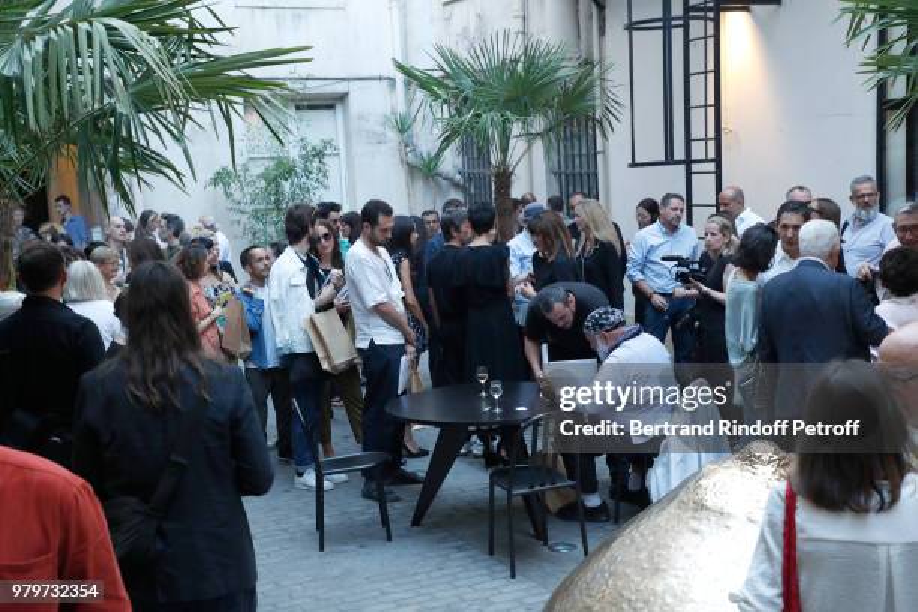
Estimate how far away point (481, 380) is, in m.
6.795
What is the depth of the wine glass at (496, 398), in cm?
654.3
